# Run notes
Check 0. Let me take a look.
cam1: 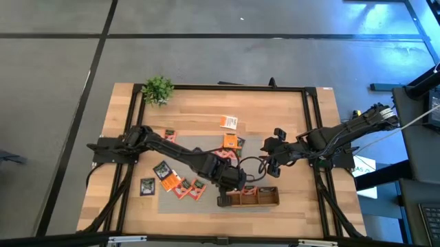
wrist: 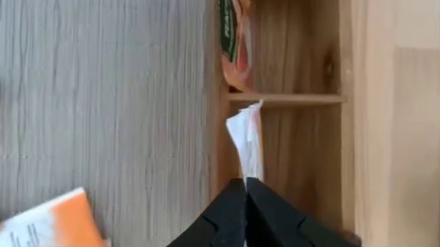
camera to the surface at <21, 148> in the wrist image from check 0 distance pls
7.6 inches.
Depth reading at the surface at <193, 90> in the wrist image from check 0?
8.3 inches.
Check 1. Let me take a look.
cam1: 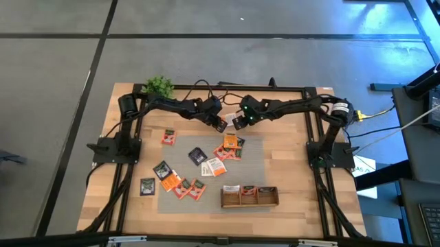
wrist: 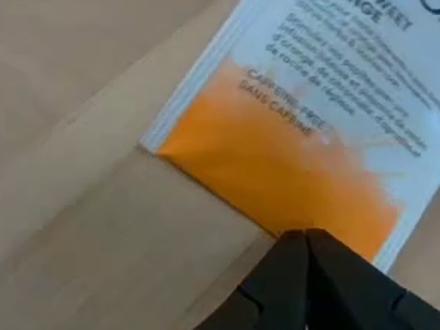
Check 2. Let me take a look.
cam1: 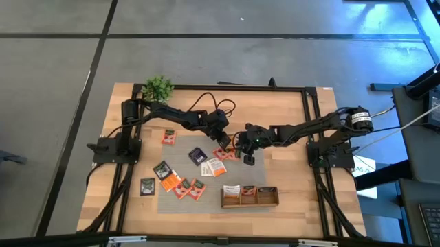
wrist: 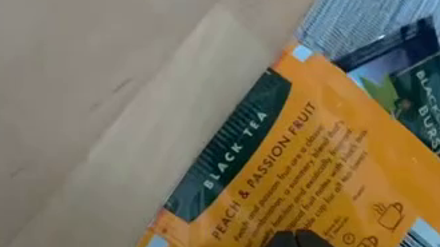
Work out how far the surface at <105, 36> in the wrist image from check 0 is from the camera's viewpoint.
8.1 inches.
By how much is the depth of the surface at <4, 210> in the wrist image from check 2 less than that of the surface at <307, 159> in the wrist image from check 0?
4.7 inches.
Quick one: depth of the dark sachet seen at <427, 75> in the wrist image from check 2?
5.2 inches.
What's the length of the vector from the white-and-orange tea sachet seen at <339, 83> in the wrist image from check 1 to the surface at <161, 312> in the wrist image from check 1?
2.6 inches.
